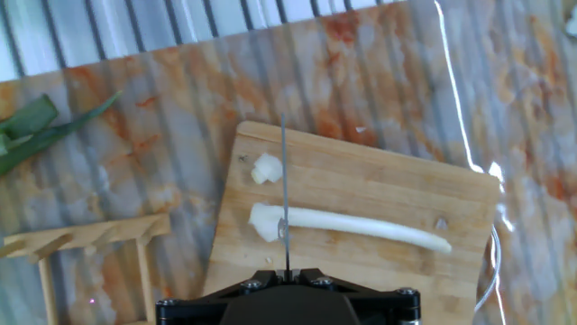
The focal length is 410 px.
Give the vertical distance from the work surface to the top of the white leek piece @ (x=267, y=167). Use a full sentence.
Measured up from the work surface, the highest point of the white leek piece @ (x=267, y=167) is at 3.3 cm.

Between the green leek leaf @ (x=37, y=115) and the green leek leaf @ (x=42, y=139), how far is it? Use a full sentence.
The 3D distance between the green leek leaf @ (x=42, y=139) and the green leek leaf @ (x=37, y=115) comes to 4.1 cm.

